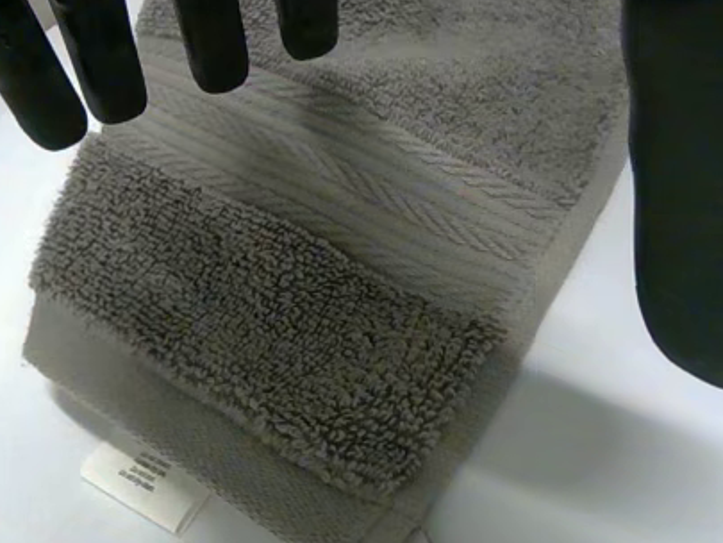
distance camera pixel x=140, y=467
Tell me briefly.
I'd estimate 185 mm.
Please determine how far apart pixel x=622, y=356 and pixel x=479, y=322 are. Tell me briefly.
About 36 mm.
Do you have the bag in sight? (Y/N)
N
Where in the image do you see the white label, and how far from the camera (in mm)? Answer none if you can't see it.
x=147, y=484, 180 mm
